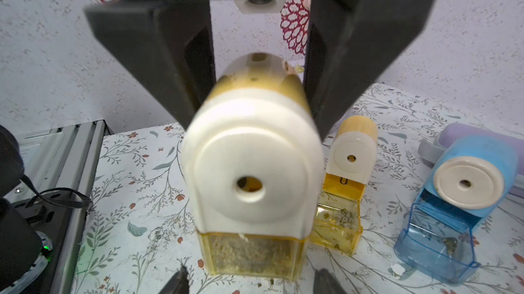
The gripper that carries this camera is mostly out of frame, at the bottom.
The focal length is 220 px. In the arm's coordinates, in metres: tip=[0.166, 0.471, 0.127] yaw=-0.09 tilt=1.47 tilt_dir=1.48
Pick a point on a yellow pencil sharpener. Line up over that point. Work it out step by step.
Yellow pencil sharpener: at (252, 158)
Spot straight below the gripper: (253, 285)
Offset right in the image ≈ 0.002 m
Offset up in the image ≈ -0.001 m
Image right, in the arm's axes = (cos(yaw), sin(yaw)) = (cos(-0.09), sin(-0.09)) = (0.996, -0.090)
Image up, in the arm's axes = (-sin(yaw), cos(yaw)) = (0.090, 0.996)
Move = offset right × image right + offset up × image up = 0.002 × (0.996, -0.090) + (-0.001) × (0.090, 0.996) = (0.002, -0.001) m
Goal = tip + move = (0.166, 0.471) + (0.002, -0.001) = (0.168, 0.470) m
Distance to move = √(0.002² + (-0.001)²) = 0.002 m
Already lined up (within 0.02 m)? 0.002 < 0.02, so yes
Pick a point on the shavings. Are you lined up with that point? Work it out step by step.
Shavings: at (239, 249)
Spot straight below the gripper: (253, 285)
Offset right in the image ≈ -0.006 m
Offset up in the image ≈ 0.006 m
Image right, in the arm's axes = (cos(yaw), sin(yaw)) = (cos(-0.09), sin(-0.09)) = (0.996, -0.090)
Image up, in the arm's axes = (-sin(yaw), cos(yaw)) = (0.090, 0.996)
Move = offset right × image right + offset up × image up = -0.006 × (0.996, -0.090) + 0.006 × (0.090, 0.996) = (-0.005, 0.007) m
Goal = tip + move = (0.166, 0.471) + (-0.005, 0.007) = (0.161, 0.478) m
Distance to move = √((-0.005)² + 0.007²) = 0.009 m
Lined up (within 0.02 m)? 0.009 < 0.02, so yes
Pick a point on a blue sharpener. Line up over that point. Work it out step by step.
Blue sharpener: at (471, 175)
Spot straight below the gripper: (253, 285)
Offset right in the image ≈ 0.201 m
Offset up in the image ≈ 0.112 m
Image right, in the arm's axes = (cos(yaw), sin(yaw)) = (cos(-0.09), sin(-0.09)) = (0.996, -0.090)
Image up, in the arm's axes = (-sin(yaw), cos(yaw)) = (0.090, 0.996)
Move = offset right × image right + offset up × image up = 0.201 × (0.996, -0.090) + 0.112 × (0.090, 0.996) = (0.210, 0.093) m
Goal = tip + move = (0.166, 0.471) + (0.210, 0.093) = (0.376, 0.564) m
Distance to move = √(0.210² + 0.093²) = 0.230 m
Already lined up (within 0.02 m)? 0.230 ≥ 0.02, so no
